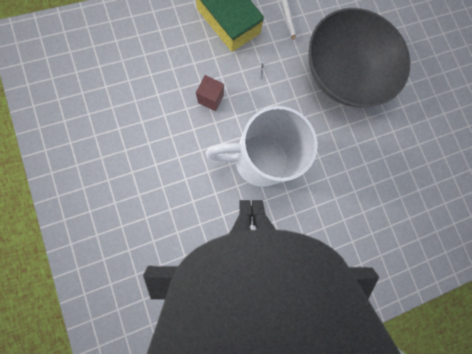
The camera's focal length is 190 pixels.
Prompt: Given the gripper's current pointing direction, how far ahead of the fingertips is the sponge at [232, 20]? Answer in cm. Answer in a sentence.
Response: For the fingertips to be even with the sponge at [232, 20], the arm must advance 20.0 cm.

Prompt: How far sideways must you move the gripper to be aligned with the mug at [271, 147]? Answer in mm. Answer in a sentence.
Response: The lateral shift required before the jaws line up with the mug at [271, 147] is 36 mm to the right.

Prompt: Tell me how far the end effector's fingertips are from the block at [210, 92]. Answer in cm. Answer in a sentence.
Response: The Euclidean distance from the gripper fingertips to the block at [210, 92] is 16.6 cm.

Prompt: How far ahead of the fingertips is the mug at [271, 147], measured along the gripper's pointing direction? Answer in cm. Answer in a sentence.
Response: Along the tool axis, the mug at [271, 147] sits beyond the tool tip by 13.4 cm.

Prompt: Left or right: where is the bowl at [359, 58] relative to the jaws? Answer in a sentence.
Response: For alignment with the bowl at [359, 58], the direction of travel is right.

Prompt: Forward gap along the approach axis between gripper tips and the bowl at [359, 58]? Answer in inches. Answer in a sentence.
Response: For the fingertips to be even with the bowl at [359, 58], the arm must advance 8.7 in.

